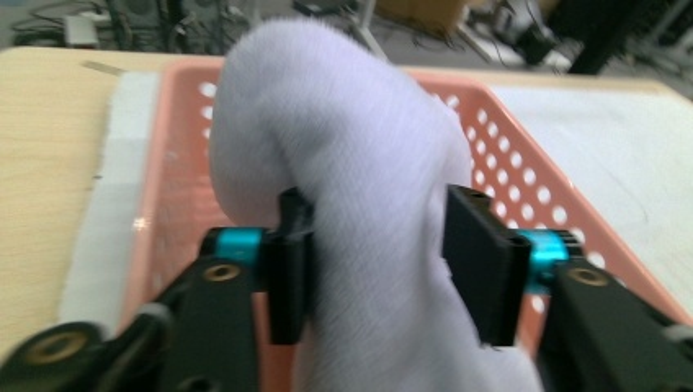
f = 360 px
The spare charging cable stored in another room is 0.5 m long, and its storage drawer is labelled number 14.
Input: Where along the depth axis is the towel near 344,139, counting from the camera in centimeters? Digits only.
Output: 8.7
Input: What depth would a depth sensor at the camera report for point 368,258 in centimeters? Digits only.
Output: 8.2
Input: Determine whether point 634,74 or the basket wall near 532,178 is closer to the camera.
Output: basket wall near 532,178
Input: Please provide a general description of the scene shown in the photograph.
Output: Two black gripper fingers with teal parts are positioned on either side of a pale lilac-white cloth. Behind the cloth is a pinkish-orange plastic basket with round holes, resting on a light-coloured table. Cables and other blurred items are visible in the background.
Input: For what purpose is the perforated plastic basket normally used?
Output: Holding or storing items
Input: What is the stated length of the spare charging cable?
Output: 0.5 m
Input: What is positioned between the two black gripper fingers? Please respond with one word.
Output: Cloth
